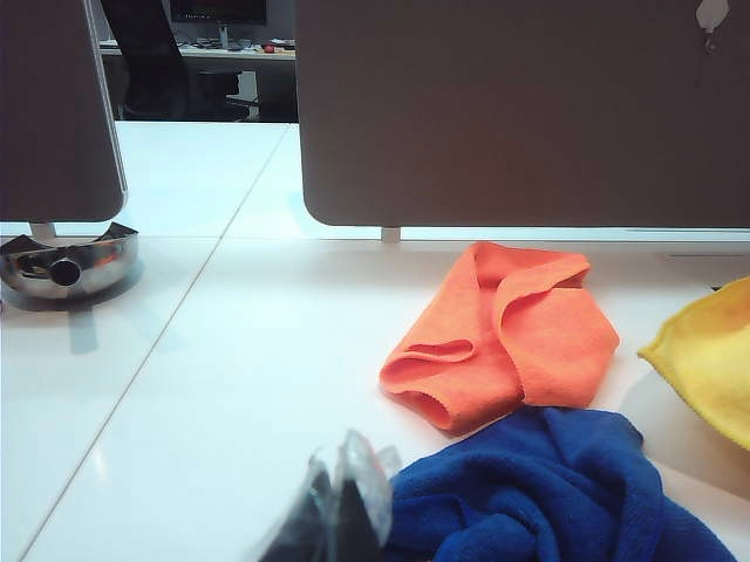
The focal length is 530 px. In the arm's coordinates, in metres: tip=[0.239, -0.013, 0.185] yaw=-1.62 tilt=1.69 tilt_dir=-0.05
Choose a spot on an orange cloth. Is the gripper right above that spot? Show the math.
Orange cloth: at (511, 334)
Where the gripper would land: below the image
Error right in the image ≈ 0.103 m
Error up in the image ≈ 0.287 m
Image right, in the arm's axes = (cos(yaw), sin(yaw)) = (cos(-1.62), sin(-1.62)) = (-0.049, -0.999)
Image up, in the arm's axes = (-sin(yaw), cos(yaw)) = (0.999, -0.049)
Move = error right · image right + error up · image up = 0.103 · (-0.049, -0.999) + 0.287 · (0.999, -0.049) = (0.282, -0.117) m
New position = tip + move = (0.239, -0.013) + (0.282, -0.117) = (0.521, -0.130) m
Length of the move = √(0.282² + (-0.117)²) = 0.305 m
Lined up (within 0.02 m)? 0.305 ≥ 0.02, so no
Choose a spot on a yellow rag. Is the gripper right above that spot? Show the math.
Yellow rag: at (699, 351)
Where the gripper would land: below the image
Error right in the image ≈ 0.212 m
Error up in the image ≈ 0.235 m
Image right, in the arm's axes = (cos(yaw), sin(yaw)) = (cos(-1.62), sin(-1.62)) = (-0.049, -0.999)
Image up, in the arm's axes = (-sin(yaw), cos(yaw)) = (0.999, -0.049)
Move = error right · image right + error up · image up = 0.212 · (-0.049, -0.999) + 0.235 · (0.999, -0.049) = (0.224, -0.223) m
New position = tip + move = (0.239, -0.013) + (0.224, -0.223) = (0.463, -0.236) m
Length of the move = √(0.224² + (-0.223)²) = 0.316 m
Lined up (within 0.02 m)? 0.316 ≥ 0.02, so no
